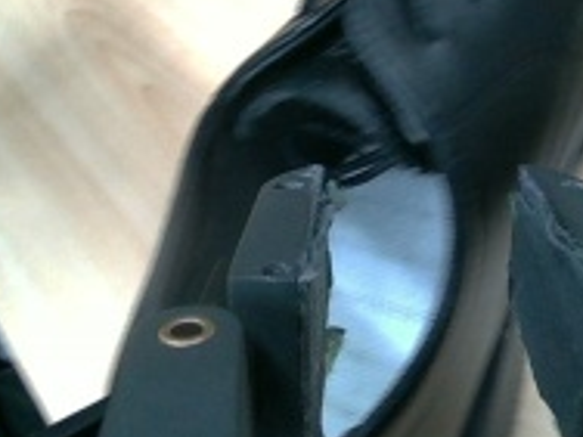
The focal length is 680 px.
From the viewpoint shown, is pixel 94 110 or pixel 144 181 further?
pixel 94 110

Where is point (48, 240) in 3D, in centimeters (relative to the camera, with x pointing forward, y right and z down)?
(32.6, -11.1, 1.0)

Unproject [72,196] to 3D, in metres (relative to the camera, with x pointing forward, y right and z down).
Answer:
(0.326, -0.100, -0.011)

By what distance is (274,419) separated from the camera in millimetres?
79

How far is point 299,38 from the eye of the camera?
0.435 ft

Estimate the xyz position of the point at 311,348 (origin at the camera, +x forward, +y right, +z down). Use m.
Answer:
(0.078, 0.003, 0.015)

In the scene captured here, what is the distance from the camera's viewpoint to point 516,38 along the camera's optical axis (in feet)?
0.460

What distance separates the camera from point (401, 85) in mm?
127

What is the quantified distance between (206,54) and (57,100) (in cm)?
9.3

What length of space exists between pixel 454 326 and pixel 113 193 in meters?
0.217

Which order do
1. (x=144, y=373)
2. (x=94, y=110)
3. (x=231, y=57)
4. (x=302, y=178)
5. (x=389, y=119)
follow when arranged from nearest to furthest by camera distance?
(x=144, y=373) → (x=302, y=178) → (x=389, y=119) → (x=231, y=57) → (x=94, y=110)

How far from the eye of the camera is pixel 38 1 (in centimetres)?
39.2

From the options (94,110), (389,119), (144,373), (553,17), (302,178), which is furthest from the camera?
(94,110)

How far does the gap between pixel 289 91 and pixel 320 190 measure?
1.74 inches

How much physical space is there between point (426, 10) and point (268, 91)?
3.7cm

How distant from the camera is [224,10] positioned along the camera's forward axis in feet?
1.021

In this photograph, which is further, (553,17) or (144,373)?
(553,17)

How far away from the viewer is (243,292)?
0.245 ft

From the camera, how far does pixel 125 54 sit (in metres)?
0.338

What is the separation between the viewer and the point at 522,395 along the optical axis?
7.66 inches

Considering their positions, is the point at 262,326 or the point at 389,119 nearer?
the point at 262,326

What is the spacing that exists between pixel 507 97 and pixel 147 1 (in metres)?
0.255

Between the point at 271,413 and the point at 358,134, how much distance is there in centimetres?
6.2
